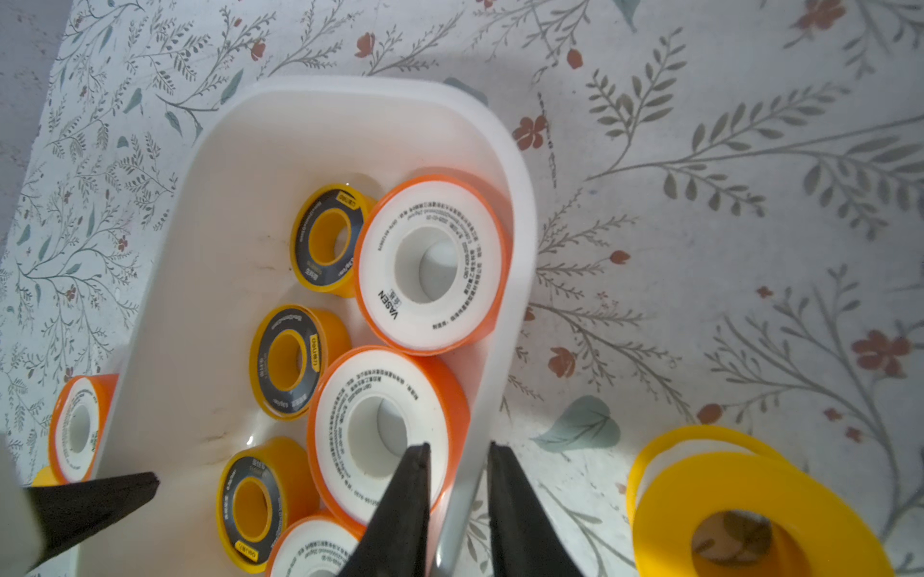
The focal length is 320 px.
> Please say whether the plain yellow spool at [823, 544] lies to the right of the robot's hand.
Yes
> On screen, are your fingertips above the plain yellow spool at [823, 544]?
Yes
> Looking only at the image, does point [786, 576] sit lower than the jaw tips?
Yes
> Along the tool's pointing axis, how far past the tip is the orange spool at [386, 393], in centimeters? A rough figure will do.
4 cm
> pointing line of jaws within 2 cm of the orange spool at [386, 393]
No
